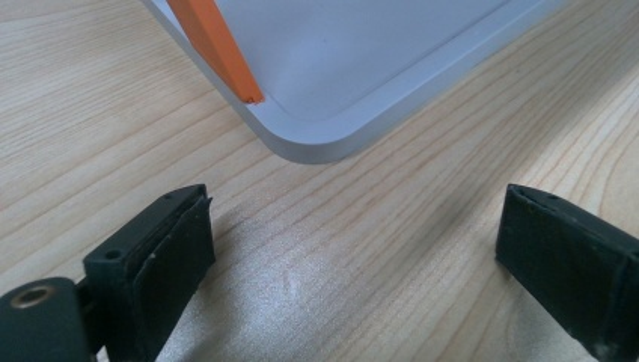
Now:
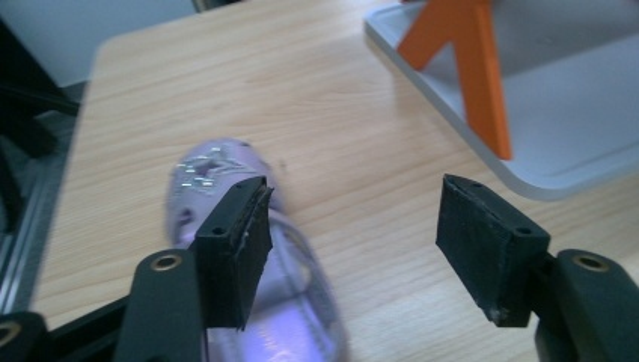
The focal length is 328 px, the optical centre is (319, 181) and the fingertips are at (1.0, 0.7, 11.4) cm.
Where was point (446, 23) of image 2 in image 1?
out of view
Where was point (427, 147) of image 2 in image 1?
[140, 101]
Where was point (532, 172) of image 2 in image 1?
[298, 116]
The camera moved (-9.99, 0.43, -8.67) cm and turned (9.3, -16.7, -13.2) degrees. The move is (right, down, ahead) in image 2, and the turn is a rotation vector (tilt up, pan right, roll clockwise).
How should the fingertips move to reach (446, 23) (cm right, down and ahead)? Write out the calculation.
Match in image 1: out of view, so can't triangulate
Depth ≈ 20.8 cm
Right of the camera = (x − centre x) × depth ÷ focal length = (446 − 319) × 20.8 ÷ 328 = 8.1 cm
Down from the camera = (y − centre y) × depth ÷ focal length = (23 − 181) × 20.8 ÷ 328 = -10.0 cm
From the fingertips = (right, down, depth) − fingertips = (8.1, -10.0, 20.8) − (1.0, 0.7, 11.4) = (7.1, -10.7, 9.4) cm
Is that point where the fingertips would close? no
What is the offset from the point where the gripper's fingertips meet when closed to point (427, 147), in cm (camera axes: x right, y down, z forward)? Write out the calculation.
Match in image 1: (140, 101)
Lens distortion: small
Corrected for the turn = (140, 101) rotated by (-9.3, 16.7, 13.2) degrees = (266, 137)
Shift in x = 266 − 427 = -161 px
Pixels from centre = 266 − 319 = -53 px
Depth = (focal length × move right − pixels from centre × move ahead) ÷ shift = (328 × (-9.99) − (-53) × (-8.67)) ÷ (-161) = (-3276.72 − 459.51) ÷ (-161) = -3736.23 ÷ (-161) = 23.2 cm
Right of the camera = (x − centre x) × depth ÷ focal length = (427 − 319) × 23.2 ÷ 328 = 7.6 cm
Down from the camera = (y − centre y) × depth ÷ focal length = (147 − 181) × 23.2 ÷ 328 = -2.4 cm
From the fingertips = (right, down, depth) − fingertips = (7.6, -2.4, 23.2) − (1.0, 0.7, 11.4) = (6.6, -3.1, 11.8) cm
Is that point where the fingertips would close? no
